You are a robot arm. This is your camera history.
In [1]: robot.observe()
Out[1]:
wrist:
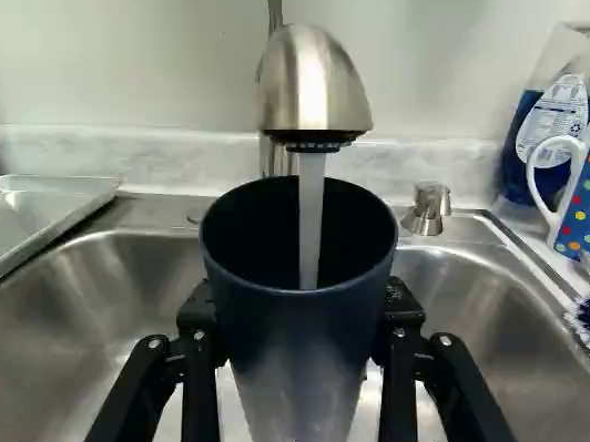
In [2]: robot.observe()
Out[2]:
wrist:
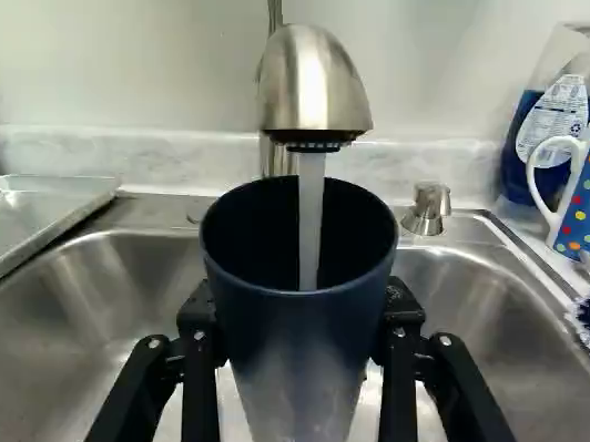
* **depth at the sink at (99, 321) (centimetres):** 35.2
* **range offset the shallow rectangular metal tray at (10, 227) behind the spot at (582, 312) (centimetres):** 13.9
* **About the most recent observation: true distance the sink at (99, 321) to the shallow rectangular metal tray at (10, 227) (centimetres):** 17.2
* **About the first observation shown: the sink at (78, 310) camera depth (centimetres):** 33.0
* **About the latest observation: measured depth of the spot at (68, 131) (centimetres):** 42.0
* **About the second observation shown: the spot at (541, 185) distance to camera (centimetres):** 33.0
